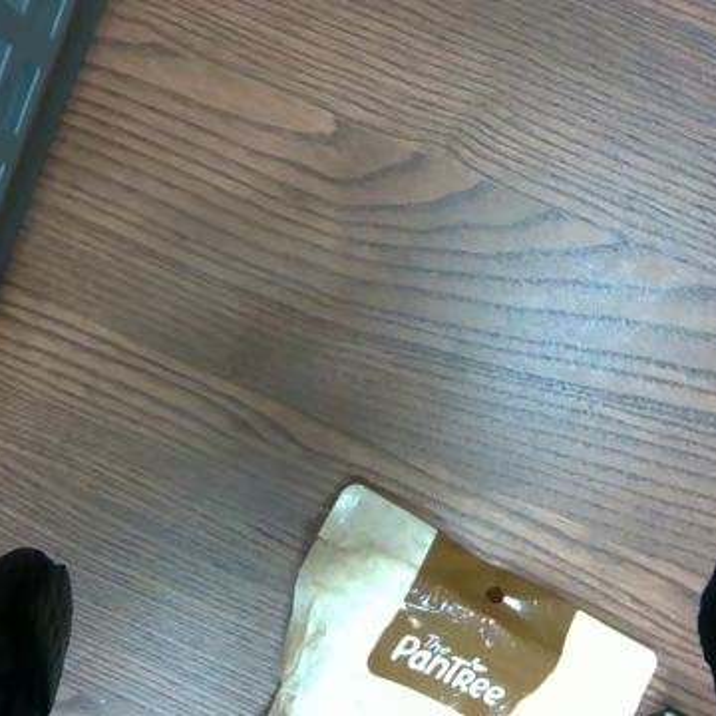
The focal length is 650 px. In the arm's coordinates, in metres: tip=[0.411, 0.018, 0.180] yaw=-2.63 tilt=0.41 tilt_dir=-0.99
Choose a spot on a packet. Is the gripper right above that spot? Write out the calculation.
Packet: at (426, 635)
Spot straight below the gripper: (380, 419)
Error right in the image ≈ 0.020 m
Error up in the image ≈ -0.087 m
Image right, in the arm's axes = (cos(yaw), sin(yaw)) = (cos(-2.63), sin(-2.63)) = (-0.872, -0.490)
Image up, in the arm's axes = (-sin(yaw), cos(yaw)) = (0.490, -0.872)
Move = error right × image right + error up × image up = 0.020 × (-0.872, -0.490) + (-0.087) × (0.490, -0.872) = (-0.060, 0.066) m
New position = tip + move = (0.411, 0.018) + (-0.060, 0.066) = (0.351, 0.084) m
Length of the move = √((-0.060)² + 0.066²) = 0.089 m
Lined up (within 0.02 m)? 0.089 ≥ 0.02, so no
